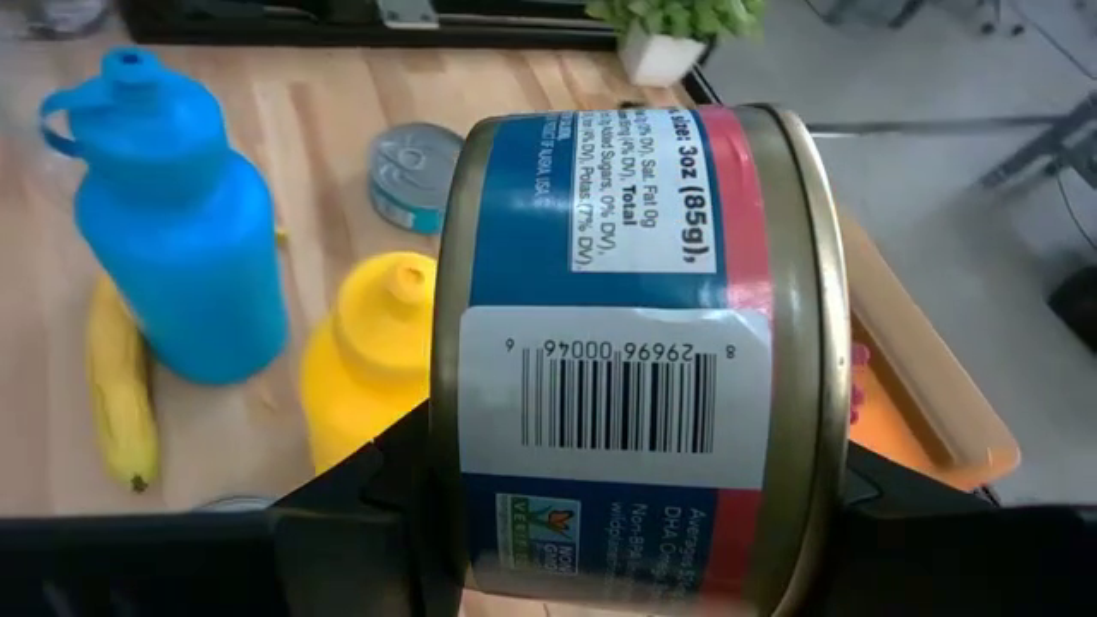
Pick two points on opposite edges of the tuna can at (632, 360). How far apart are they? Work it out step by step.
True size ≈ 4.5 cm
Opposite edges: (432, 360), (849, 360)
Size in the image = 849 − 432 = 417 px
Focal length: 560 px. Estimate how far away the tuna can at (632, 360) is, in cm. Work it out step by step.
Distance = focal length × true size ÷ size in the image = 560 × 4.5 ÷ 417 = 6.0 cm
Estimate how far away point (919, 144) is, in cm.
253.1
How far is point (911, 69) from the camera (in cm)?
293.4
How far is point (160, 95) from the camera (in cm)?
19.1
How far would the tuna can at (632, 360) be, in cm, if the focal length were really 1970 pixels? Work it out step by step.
Distance = focal length × true size ÷ size in the image = 1970 × 4.5 ÷ 417 = 21.3 cm
